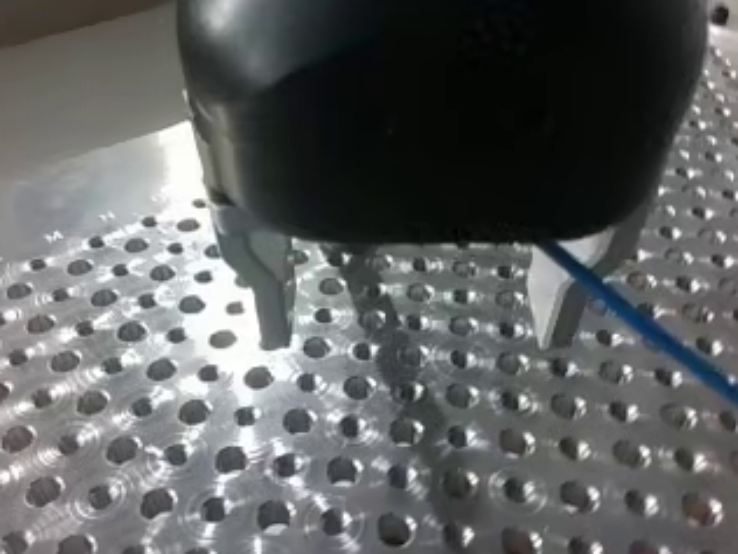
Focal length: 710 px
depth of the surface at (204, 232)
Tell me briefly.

The depth is 25.3 centimeters.

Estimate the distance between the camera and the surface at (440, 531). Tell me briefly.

It's 16.2 centimeters away.

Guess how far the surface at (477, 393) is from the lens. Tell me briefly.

19.4 centimeters.

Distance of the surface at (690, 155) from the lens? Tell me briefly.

About 29.4 centimeters from the camera.

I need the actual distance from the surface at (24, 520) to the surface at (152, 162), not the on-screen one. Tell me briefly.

About 16.4 centimeters, straight-line.

